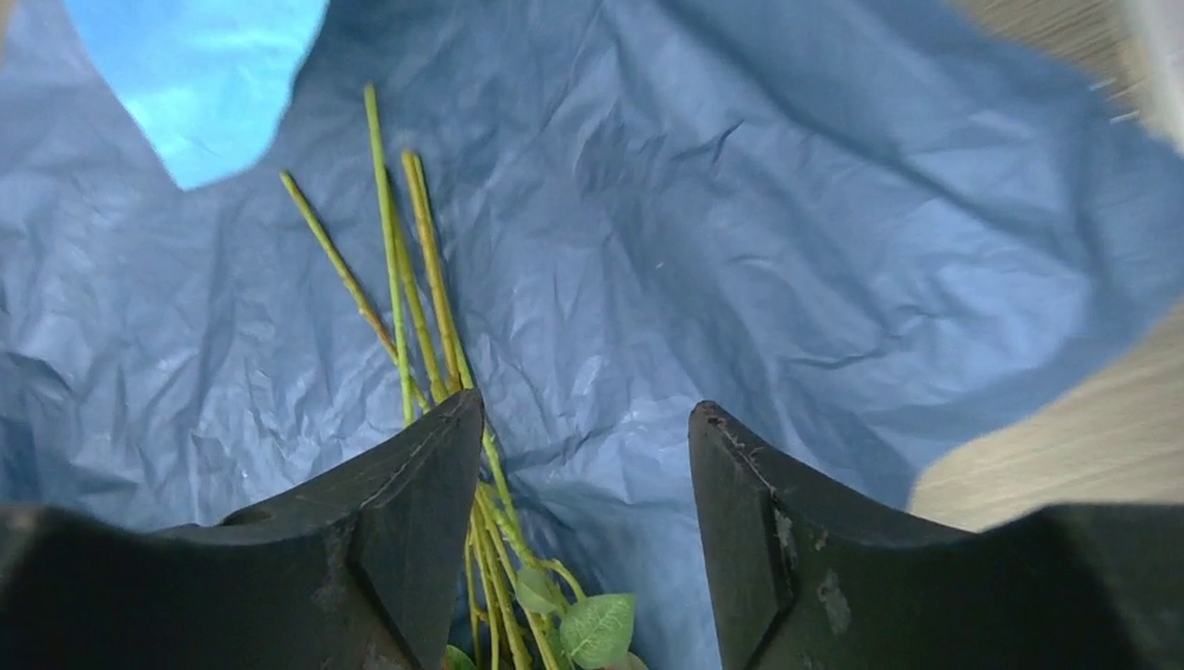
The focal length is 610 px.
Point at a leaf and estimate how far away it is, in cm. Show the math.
Pixel: (598, 620)
Edge pixels: (560, 631), (631, 631)
Size in the image = 631 - 560 = 71 px
Actual size ~ 3.5 cm
Distance = focal length * actual size / size in the image = 610 * 3.5 / 71 = 30.1 cm
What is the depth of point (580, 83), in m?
0.300
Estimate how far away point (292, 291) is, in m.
0.346
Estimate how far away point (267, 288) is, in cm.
34.8
